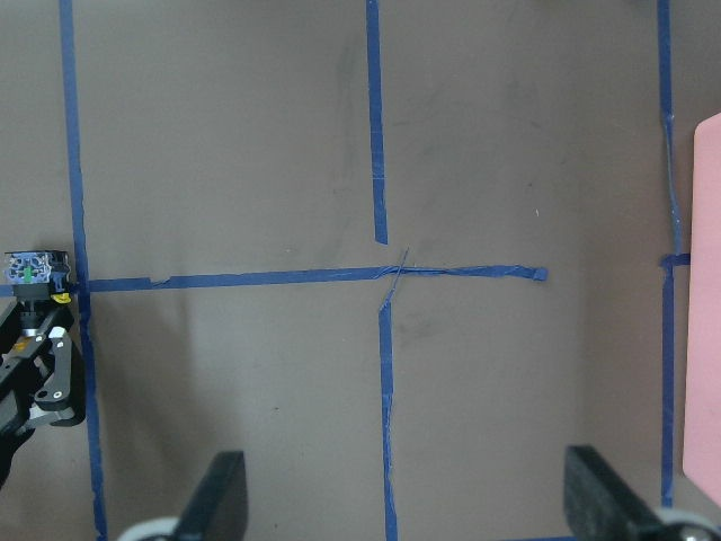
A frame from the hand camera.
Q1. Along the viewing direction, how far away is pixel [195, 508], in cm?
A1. Its depth is about 11.5 cm.

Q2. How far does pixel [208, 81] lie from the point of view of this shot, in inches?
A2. That's 16.2 in.

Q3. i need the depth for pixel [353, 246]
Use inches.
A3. Depth: 16.6 in.

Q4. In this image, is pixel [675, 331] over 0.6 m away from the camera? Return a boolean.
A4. false

